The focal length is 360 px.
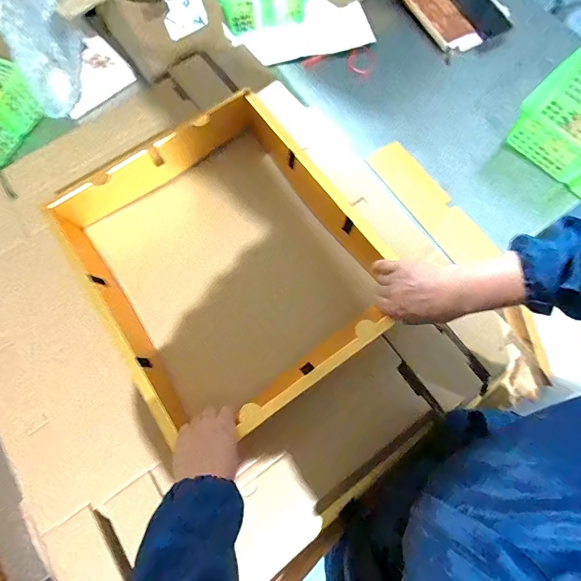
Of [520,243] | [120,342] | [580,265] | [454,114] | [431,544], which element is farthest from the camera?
[454,114]

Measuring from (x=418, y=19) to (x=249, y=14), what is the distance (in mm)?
391

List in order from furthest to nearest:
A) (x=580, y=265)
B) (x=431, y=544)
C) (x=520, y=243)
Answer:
(x=520, y=243), (x=580, y=265), (x=431, y=544)

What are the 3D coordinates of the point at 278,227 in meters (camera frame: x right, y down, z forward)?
(-0.019, -0.103, 0.587)

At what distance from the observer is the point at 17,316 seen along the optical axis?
0.576 metres

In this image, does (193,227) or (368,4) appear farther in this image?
(368,4)

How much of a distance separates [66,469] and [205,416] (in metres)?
0.250

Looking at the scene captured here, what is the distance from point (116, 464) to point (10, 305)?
309 mm

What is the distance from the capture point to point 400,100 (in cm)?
80.3

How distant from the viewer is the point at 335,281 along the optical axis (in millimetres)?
561

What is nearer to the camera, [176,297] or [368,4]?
[176,297]

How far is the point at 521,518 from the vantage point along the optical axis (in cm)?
20.6

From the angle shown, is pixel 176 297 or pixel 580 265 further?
pixel 176 297

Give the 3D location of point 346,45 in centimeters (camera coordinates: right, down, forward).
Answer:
(13.2, -58.1, 84.7)

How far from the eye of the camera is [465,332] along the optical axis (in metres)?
0.624

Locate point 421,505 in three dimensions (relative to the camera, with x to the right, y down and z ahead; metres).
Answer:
(0.112, 0.183, 0.304)

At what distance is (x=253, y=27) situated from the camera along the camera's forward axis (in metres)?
0.836

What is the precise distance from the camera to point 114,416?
572 millimetres

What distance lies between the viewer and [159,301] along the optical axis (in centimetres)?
57.7

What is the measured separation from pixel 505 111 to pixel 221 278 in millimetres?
721

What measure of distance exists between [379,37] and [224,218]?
1.980 feet

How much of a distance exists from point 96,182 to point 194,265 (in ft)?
0.629

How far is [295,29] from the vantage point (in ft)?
2.783
